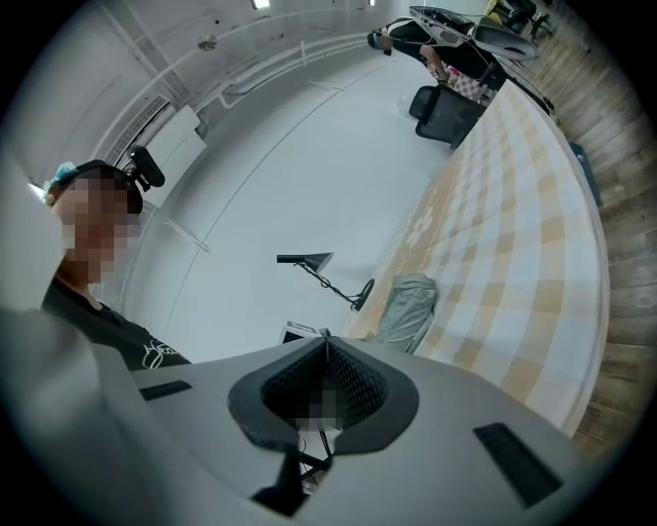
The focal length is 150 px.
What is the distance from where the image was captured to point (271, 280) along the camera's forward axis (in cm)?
110.4

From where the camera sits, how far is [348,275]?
1.081m

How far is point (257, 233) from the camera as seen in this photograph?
1.163 m

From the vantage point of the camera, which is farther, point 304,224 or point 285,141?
point 285,141

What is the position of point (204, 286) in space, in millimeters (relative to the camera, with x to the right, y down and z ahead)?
(-1052, 215, 1117)

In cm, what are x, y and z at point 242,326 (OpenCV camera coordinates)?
(-65.7, 50.4, 106.2)

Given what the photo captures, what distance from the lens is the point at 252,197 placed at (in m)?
1.215

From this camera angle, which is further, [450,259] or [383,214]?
[383,214]

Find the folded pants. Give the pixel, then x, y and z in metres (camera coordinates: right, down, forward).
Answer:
(408,308), at (0.120, 0.072, 0.212)

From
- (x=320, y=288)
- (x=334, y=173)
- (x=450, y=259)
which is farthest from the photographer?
(x=334, y=173)

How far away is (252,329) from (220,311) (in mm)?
318

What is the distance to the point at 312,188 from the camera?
119.7 centimetres

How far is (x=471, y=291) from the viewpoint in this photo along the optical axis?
0.517 ft

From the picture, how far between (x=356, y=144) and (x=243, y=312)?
1766mm

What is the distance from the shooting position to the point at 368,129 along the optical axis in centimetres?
128.0

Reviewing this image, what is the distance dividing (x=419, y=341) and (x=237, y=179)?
1.708 metres

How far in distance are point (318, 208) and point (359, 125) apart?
107.5 cm

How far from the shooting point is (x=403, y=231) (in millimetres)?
741
